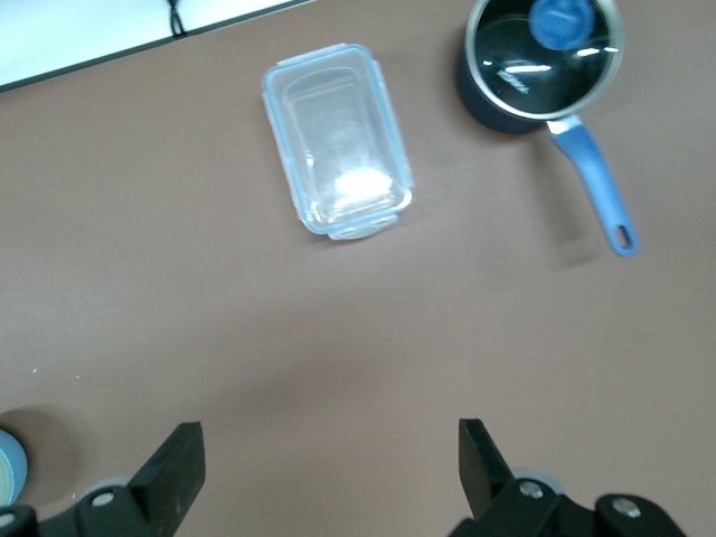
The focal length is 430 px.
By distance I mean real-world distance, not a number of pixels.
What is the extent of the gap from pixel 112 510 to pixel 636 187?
66.3cm

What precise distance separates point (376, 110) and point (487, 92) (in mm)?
132

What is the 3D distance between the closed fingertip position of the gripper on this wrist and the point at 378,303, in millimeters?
425

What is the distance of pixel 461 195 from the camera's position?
22.83 inches

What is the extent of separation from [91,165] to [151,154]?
0.08 metres

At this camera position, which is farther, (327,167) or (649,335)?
(649,335)

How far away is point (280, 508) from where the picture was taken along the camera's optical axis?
600 millimetres

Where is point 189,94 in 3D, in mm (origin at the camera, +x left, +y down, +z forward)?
(229, -235, 574)

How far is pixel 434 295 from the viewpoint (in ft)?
1.92

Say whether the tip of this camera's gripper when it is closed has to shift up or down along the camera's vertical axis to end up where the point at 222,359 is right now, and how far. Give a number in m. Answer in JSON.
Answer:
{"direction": "down", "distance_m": 0.063}

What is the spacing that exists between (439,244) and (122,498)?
0.51 m

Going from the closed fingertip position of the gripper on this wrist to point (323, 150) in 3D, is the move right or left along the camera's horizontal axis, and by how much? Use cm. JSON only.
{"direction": "left", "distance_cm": 3.5}

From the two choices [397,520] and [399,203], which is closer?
[399,203]

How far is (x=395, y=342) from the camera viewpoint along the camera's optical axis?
0.59 metres

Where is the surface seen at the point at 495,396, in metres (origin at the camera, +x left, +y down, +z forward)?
(-0.184, 0.173, 0.591)

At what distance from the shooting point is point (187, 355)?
59.1 centimetres

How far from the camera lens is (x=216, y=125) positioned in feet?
1.89

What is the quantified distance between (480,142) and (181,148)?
0.40m

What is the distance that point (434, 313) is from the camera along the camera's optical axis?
0.59 m

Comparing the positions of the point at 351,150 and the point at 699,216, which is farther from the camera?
the point at 699,216

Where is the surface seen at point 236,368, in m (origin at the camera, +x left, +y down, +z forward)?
(0.170, 0.135, 0.592)

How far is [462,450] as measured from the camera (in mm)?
143

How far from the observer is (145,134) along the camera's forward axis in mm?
577

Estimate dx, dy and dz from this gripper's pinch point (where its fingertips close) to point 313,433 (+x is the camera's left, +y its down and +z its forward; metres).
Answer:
(0.054, 0.165, 0.431)

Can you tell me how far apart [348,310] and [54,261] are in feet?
1.34
